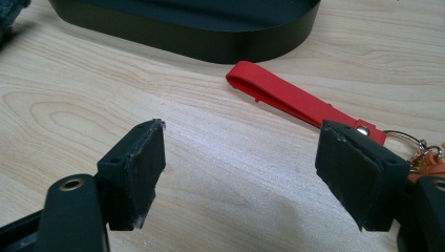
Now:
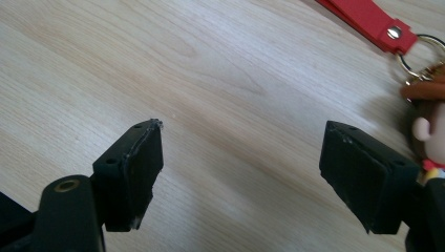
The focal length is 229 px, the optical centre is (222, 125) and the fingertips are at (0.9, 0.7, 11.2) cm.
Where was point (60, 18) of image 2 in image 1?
[32, 145]
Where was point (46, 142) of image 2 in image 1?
out of view
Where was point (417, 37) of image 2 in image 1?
[385, 133]
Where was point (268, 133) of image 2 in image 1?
out of view
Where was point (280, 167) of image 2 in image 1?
out of view
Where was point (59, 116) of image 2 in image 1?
out of view
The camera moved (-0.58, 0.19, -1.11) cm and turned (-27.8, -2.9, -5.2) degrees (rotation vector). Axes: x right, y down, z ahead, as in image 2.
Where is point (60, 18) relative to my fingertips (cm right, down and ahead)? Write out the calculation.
Same point in image 1: (32, 145)
Lens distortion: small
Without the rotation = (32, 145) rotated by (27.8, 2.9, 5.2) degrees = (38, 12)
Shift in x = 38 − 60 = -22 px
Pixels from centre = 38 − 222 = -184 px
Depth = (focal length × move right − pixels from centre × move ahead) / shift = (229 × (-0.58) − (-184) × (-1.11)) / (-22) = (-132.82 − 204.24) / (-22) = -337.06 / (-22) = 15.3 cm
Right of the camera ≈ -10.9 cm
Down from the camera ≈ -7.3 cm
From the fingertips = (right, down, depth) − fingertips = (-10.9, -7.3, 15.3) − (0.9, 0.7, 11.2) = (-11.8, -8.0, 4.1) cm
If I closed now, would that point be between the fingertips? no
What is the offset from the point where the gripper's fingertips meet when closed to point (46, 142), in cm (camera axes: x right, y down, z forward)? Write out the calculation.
Same point in image 1: out of view, so can't triangulate
Depth ≈ 14.2 cm
Right of the camera = (x − centre x) × depth / focal length = (46 − 222) × 14.2 / 229 = -10.9 cm
Down from the camera = (y − centre y) × depth / focal length = (142 − 125) × 14.2 / 229 = 1.1 cm
From the fingertips = (right, down, depth) − fingertips = (-10.9, 1.1, 14.2) − (0.9, 0.7, 11.2) = (-11.8, 0.4, 3.0) cm
If I closed now, would that point be between the fingertips? no
